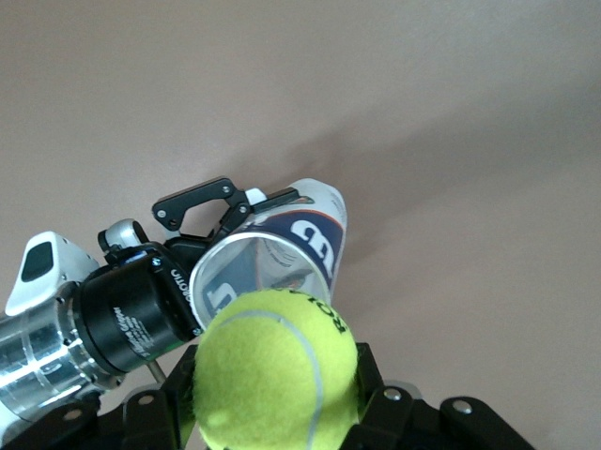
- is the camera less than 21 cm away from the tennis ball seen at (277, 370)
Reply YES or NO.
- YES
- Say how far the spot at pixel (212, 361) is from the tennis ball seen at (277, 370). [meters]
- Roughly 0.024 m
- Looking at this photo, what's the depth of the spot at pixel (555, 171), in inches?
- Roughly 14.1 in
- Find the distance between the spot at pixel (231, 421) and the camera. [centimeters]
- Roughly 11.9 cm
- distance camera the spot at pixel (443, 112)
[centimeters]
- Roughly 36.0 cm
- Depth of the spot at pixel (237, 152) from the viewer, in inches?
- Roughly 16.0 in
